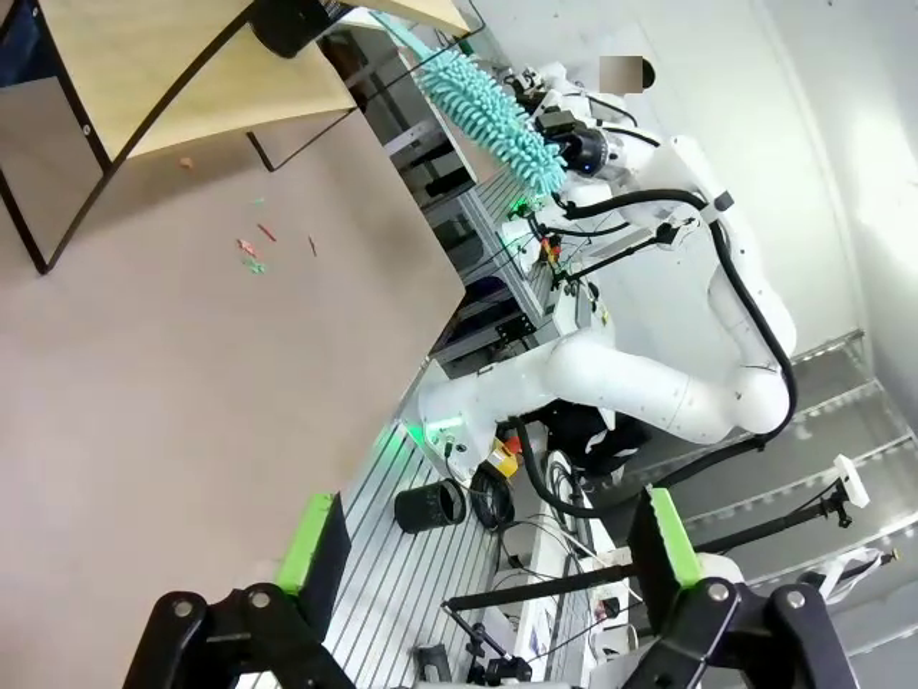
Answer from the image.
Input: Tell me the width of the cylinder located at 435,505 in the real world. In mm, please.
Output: Somewhere near 75 mm.
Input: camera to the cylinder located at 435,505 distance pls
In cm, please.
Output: Around 86.4 cm.
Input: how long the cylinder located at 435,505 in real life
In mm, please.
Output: Roughly 124 mm.
